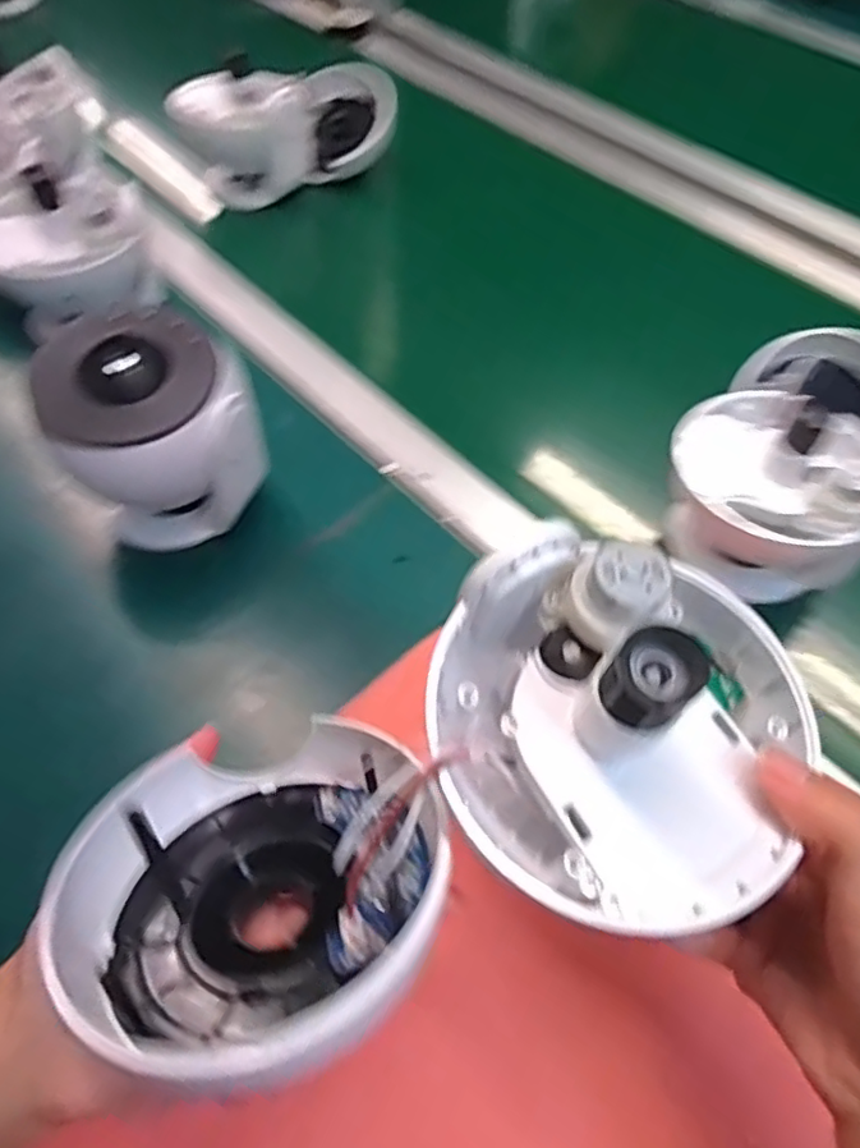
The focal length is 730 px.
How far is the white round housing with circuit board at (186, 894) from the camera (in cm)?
22.8
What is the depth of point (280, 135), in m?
0.653
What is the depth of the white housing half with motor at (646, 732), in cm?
22.3
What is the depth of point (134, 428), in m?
0.397
